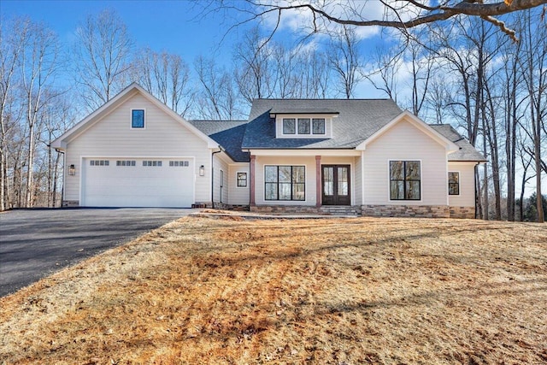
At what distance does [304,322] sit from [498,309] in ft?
6.78

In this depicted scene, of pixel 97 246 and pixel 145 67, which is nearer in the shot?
pixel 97 246

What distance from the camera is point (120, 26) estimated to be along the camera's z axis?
2294cm

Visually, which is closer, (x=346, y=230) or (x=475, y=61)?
(x=346, y=230)

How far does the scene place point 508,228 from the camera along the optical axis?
24.6 feet

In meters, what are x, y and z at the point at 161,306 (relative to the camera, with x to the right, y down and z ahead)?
(-1.15, 1.28, 3.27)

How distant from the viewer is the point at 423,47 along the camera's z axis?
5.29 meters

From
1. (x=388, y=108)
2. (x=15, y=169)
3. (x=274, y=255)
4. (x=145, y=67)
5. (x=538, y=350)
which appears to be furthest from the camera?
(x=145, y=67)

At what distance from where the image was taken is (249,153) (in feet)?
46.6

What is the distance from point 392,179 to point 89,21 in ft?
76.2

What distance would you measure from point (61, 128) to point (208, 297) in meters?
26.1

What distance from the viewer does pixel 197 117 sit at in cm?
2709

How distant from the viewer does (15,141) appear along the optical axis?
19500 mm

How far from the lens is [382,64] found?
5.93 m

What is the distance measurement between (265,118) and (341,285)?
13237 mm

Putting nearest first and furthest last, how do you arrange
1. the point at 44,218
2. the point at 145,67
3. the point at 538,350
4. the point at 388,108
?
the point at 538,350, the point at 44,218, the point at 388,108, the point at 145,67

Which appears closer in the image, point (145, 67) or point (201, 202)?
point (201, 202)

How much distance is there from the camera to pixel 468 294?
11.9 ft

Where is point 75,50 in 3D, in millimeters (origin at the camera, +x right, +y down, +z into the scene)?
(-13962, -9288, 22312)

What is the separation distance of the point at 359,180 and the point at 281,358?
12.1 metres

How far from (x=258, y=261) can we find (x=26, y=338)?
110 inches

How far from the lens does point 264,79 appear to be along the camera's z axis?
2581 centimetres

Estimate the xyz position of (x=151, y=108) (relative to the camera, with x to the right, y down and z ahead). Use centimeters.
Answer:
(-488, -298, 1267)
